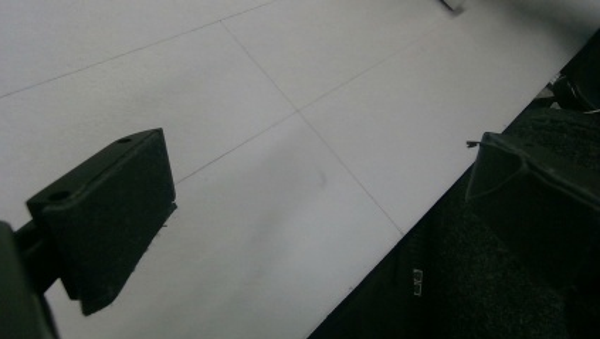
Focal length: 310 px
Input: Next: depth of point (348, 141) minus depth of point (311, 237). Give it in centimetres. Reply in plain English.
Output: Behind point (311, 237), at a greater camera distance, sits point (348, 141), by 3.5 cm.
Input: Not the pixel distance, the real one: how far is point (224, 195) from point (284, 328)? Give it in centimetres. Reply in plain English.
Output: Measured in 3D, the distance from point (224, 195) to point (284, 328) is 7.7 cm.
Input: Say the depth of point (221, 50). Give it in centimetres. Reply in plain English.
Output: The camera sees point (221, 50) at a depth of 21.7 cm.
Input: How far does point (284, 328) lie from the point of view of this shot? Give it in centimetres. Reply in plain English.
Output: Measured from the camera, point (284, 328) is 15.6 cm away.
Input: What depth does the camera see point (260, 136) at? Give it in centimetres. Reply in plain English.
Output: The camera's distance to point (260, 136) comes out to 19.7 cm.
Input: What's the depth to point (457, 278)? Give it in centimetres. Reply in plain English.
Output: The camera's distance to point (457, 278) comes out to 19.1 cm.
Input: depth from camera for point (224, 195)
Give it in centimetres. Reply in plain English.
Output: In this image, the depth of point (224, 195) is roughly 17.6 cm.
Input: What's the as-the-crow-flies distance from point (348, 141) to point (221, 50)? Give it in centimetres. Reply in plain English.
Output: Measured point to point, point (348, 141) and point (221, 50) are 10.9 cm apart.
